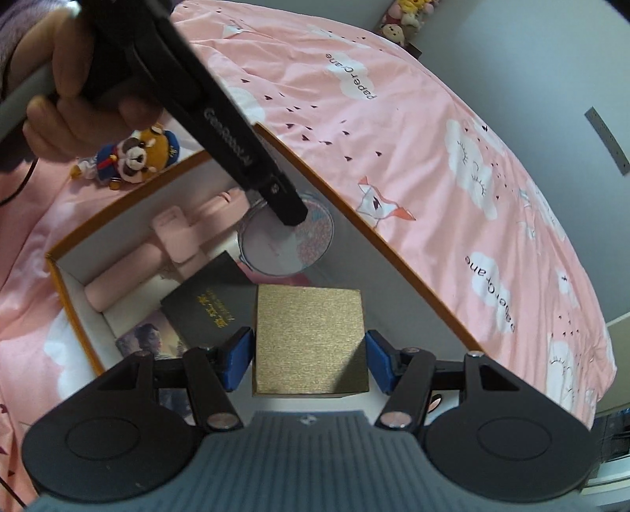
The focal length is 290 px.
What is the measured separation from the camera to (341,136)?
1.396 feet

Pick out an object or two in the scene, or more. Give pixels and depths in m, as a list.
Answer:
- gold square box (309, 335): 0.132 m
- plush bear (131, 157): 0.259 m
- black booklet (208, 299): 0.233 m
- photo card (147, 338): 0.213 m
- container (377, 252): 0.220 m

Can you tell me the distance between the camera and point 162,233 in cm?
22.2

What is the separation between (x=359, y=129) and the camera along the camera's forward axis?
462mm

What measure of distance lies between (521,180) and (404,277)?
2.992 feet

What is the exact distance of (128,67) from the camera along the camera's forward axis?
90 mm

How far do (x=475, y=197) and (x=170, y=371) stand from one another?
0.626 metres

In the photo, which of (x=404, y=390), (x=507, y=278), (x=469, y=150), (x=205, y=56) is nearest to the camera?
(x=404, y=390)

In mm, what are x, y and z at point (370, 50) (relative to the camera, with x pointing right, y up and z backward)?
(158, 580, -630)

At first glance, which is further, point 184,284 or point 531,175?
point 531,175

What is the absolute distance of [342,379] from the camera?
0.125 m

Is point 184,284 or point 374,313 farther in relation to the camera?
point 374,313

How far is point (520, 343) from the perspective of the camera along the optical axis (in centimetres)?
41.1

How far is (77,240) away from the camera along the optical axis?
169 mm

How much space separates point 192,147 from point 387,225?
0.285 metres

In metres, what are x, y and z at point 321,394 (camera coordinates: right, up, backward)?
(0.004, -0.056, -0.121)

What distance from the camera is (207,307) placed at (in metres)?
0.231

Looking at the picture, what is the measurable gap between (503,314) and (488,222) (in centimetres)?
21.3
